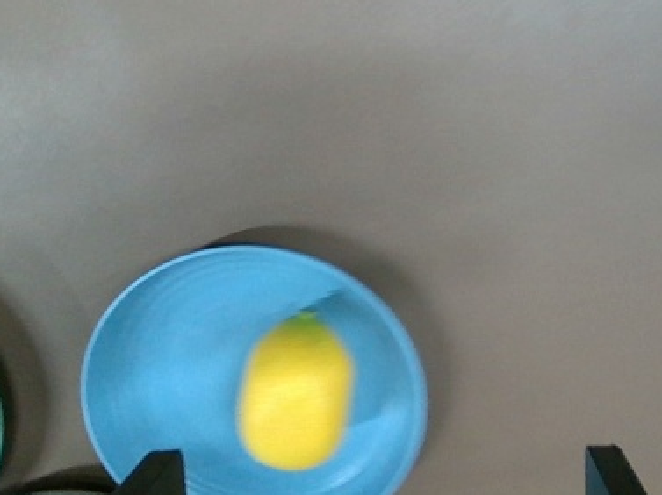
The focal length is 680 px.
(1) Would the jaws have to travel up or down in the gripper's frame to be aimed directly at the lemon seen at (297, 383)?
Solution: Down.
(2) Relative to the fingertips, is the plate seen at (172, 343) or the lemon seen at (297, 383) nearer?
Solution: The lemon.
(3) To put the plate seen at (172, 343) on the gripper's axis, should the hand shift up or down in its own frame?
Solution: Down.
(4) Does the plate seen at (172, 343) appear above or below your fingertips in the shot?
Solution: Above.
